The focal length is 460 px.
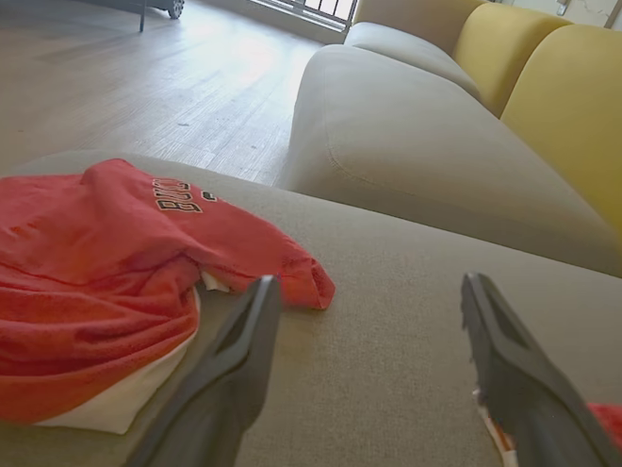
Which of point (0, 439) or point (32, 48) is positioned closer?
point (0, 439)

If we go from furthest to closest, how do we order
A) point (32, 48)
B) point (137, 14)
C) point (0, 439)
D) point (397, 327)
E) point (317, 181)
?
point (137, 14) → point (32, 48) → point (317, 181) → point (397, 327) → point (0, 439)

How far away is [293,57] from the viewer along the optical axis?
2.586 meters

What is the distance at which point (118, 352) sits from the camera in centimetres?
22.0

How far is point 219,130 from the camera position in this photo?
1480 mm

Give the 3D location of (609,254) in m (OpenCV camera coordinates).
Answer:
(0.498, 0.036, 0.725)

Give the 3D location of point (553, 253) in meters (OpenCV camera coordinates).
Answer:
(0.384, 0.033, 0.700)

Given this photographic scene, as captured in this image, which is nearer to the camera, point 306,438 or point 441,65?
point 306,438

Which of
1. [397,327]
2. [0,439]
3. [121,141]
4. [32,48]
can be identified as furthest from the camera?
[32,48]

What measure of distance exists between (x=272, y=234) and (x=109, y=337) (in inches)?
4.68

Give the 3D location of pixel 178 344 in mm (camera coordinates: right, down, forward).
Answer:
(-66, 56, 244)

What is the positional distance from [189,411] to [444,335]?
260mm

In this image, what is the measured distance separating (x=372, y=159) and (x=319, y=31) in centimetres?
286.9

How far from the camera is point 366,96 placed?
0.957m

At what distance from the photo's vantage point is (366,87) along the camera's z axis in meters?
1.032

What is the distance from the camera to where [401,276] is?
36.5 cm

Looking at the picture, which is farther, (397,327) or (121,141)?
(121,141)

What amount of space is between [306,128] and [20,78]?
99.3cm

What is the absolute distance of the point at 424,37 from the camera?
8.206 ft

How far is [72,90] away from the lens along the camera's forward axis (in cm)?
140.9

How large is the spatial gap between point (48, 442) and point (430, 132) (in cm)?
79.3

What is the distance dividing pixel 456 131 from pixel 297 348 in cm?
77.0

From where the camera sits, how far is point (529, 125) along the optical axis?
51.45 inches
